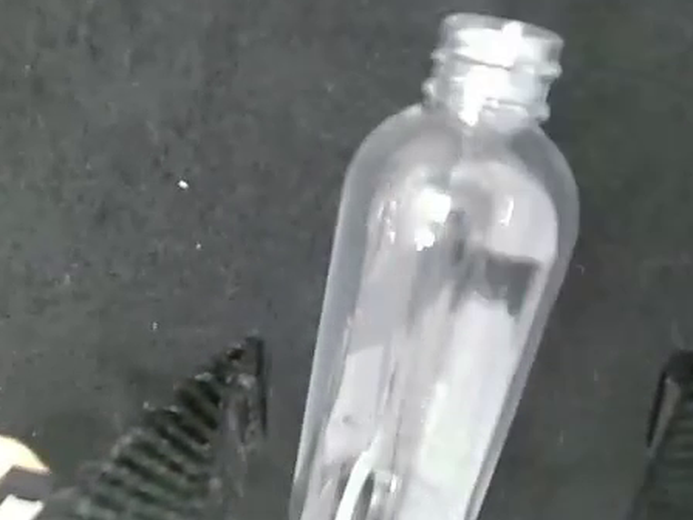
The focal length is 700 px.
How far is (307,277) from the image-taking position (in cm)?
16.0

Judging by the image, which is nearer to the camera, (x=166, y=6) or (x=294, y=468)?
(x=166, y=6)

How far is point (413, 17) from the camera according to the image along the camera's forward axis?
5.24 inches

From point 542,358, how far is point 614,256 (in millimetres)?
30

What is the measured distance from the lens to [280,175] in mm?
149

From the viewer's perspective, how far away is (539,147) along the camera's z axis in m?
0.136

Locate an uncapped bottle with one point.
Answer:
(447, 324)

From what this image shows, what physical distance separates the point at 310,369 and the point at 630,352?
75 mm

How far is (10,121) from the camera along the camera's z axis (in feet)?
0.471

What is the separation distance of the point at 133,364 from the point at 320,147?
7.3cm

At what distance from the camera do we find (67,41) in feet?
0.446

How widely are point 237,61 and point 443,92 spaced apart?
40mm

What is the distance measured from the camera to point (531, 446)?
0.586 ft

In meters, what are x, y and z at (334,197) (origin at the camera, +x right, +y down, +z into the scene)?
(-0.003, -0.013, 0.151)

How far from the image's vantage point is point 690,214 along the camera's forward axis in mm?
147

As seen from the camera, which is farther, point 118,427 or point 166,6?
point 118,427

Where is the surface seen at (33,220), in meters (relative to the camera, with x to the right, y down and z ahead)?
(-0.069, -0.009, 0.154)
